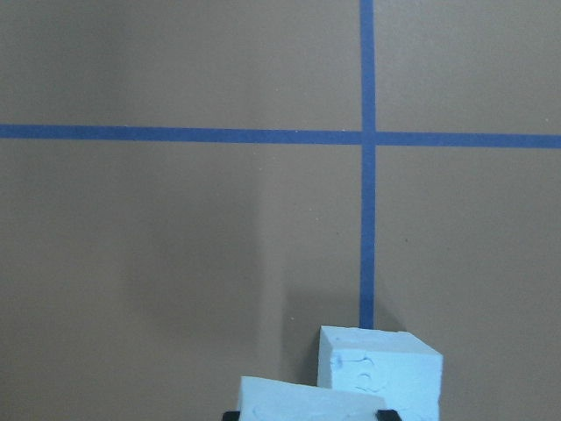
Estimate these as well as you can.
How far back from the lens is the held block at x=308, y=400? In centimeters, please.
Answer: 16.2 centimeters
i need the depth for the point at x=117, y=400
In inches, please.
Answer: 10.8 inches
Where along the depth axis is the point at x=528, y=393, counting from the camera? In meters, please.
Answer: 0.279 meters
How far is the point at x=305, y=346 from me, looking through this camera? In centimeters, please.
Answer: 27.9 centimeters
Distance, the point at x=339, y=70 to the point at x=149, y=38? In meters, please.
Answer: 0.138 meters
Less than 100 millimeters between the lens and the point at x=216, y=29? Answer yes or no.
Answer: no
